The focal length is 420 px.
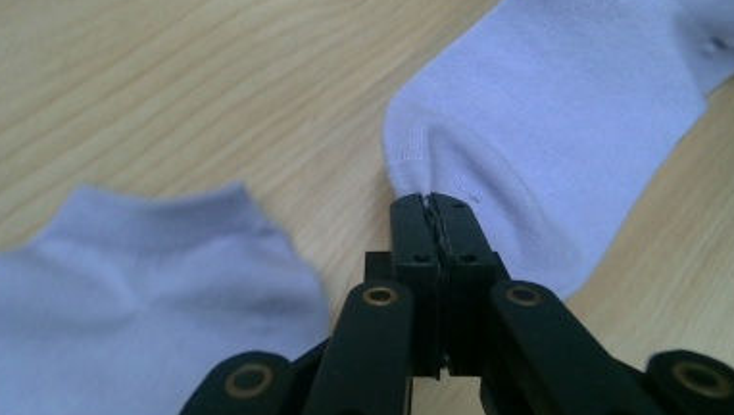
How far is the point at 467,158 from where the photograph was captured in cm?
12.8

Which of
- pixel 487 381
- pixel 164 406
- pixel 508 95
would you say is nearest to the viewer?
pixel 487 381

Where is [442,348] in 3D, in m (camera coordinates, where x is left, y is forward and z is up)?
(-0.015, 0.081, -0.028)

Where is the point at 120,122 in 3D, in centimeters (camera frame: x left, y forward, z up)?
(9.0, 15.5, 3.1)

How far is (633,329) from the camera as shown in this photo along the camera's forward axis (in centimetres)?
13.8

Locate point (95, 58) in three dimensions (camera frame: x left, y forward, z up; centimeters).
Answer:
(10.5, 16.4, 5.8)

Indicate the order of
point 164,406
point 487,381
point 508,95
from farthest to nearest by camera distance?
1. point 508,95
2. point 164,406
3. point 487,381

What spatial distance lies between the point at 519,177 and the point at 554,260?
0.093 feet

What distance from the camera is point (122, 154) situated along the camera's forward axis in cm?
15.1

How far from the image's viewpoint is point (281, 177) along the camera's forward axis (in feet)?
0.496

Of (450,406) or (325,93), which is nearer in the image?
(450,406)

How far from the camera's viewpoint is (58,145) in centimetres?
15.1

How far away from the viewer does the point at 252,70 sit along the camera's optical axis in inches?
6.52

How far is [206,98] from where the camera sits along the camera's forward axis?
0.526 ft

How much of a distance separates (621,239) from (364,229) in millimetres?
94

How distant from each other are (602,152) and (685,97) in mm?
50

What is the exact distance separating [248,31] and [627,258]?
17.0 centimetres

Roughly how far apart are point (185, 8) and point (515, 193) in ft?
0.497

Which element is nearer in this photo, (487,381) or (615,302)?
(487,381)

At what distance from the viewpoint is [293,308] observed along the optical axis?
13.6cm

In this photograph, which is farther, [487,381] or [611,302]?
[611,302]

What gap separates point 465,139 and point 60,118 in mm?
145

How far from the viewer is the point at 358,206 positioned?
0.149 metres
